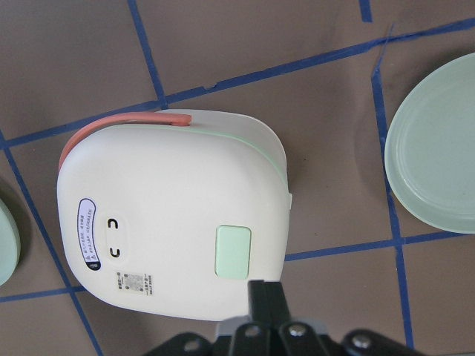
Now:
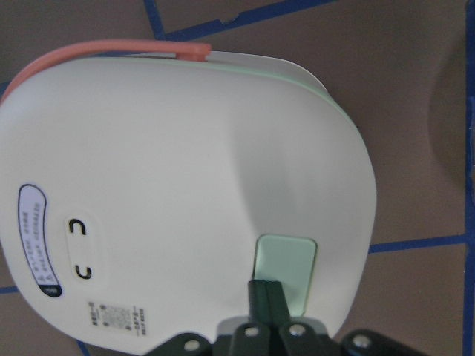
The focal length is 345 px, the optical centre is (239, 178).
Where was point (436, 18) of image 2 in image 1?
[351, 85]
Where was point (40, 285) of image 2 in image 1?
[86, 262]
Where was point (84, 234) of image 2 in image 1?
[116, 228]
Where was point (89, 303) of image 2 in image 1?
[117, 273]
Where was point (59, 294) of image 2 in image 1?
[99, 268]
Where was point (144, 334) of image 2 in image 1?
[151, 294]
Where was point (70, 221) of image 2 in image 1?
[109, 220]
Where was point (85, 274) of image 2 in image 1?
[116, 253]
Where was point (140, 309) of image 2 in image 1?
[149, 276]
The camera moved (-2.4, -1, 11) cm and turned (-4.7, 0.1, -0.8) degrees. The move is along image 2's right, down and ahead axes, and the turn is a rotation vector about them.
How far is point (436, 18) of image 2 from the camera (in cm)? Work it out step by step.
Same point in image 1: (351, 85)
Lens distortion: small
Without the rotation = (351, 85) rotated by (4.7, -0.1, 0.8) degrees = (355, 56)
Disparity in x = 355 − 436 = -81 px
Pixels from centre = 355 − 239 = 116 px
Depth = (focal length × move right − pixels from centre × move ahead) ÷ disparity = (345 × (-2.4) − 116 × 11) ÷ (-81) = (-828 − 1276) ÷ (-81) = -2104 ÷ (-81) = 26.0 cm
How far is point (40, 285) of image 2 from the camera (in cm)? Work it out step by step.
Same point in image 1: (86, 262)
Lens distortion: small
Without the rotation = (86, 262) rotated by (4.7, -0.1, 0.8) degrees = (87, 230)
Disparity in y = 230 − 285 = -55 px
Pixels from centre = 230 − 178 = 52 px
Depth = (focal length × move down − pixels from centre × move ahead) ÷ disparity = (345 × (-1) − 52 × 11) ÷ (-55) = (-345 − 572) ÷ (-55) = -917 ÷ (-55) = 16.7 cm
